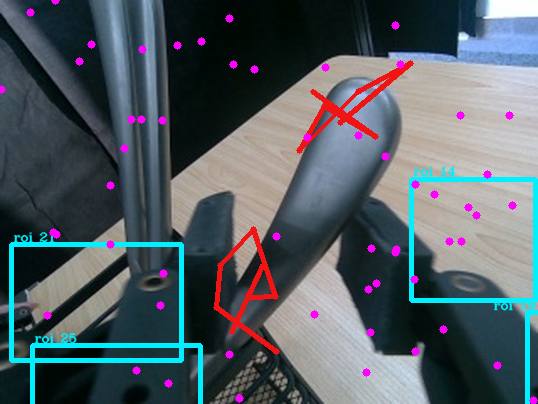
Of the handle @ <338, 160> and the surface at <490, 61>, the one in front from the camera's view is the handle @ <338, 160>.
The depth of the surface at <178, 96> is 116 cm.
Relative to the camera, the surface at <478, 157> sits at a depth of 30 cm.
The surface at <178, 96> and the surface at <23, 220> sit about 59 cm from each other.
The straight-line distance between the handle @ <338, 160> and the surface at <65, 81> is 113 cm.
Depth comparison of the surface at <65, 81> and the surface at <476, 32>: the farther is the surface at <476, 32>.
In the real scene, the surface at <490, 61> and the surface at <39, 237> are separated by 178 cm, point to point.
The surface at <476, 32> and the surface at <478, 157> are 174 cm apart.
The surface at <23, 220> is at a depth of 102 cm.
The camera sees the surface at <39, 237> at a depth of 106 cm.
